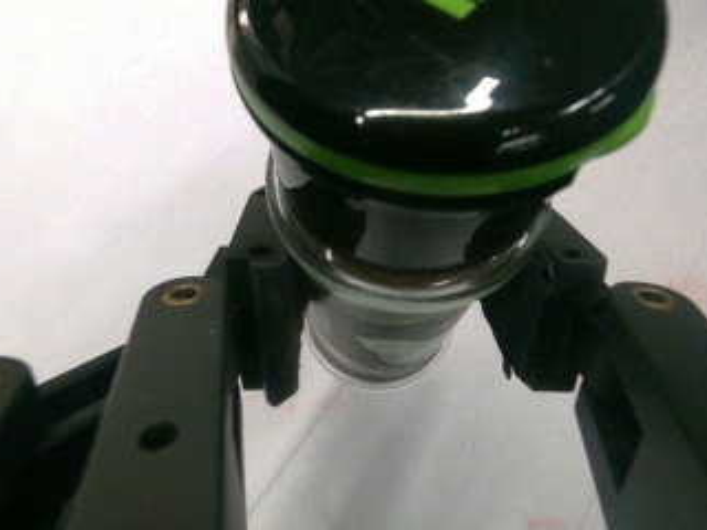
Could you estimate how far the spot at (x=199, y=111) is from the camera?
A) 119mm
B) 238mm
B)
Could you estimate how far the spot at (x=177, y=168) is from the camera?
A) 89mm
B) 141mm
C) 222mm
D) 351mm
C)
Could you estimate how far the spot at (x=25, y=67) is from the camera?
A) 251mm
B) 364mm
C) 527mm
A)
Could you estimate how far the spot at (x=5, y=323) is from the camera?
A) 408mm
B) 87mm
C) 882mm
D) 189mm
D)
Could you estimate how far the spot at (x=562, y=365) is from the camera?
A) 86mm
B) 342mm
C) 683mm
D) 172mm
A)
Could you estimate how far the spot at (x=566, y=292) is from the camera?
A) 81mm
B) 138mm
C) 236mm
A)
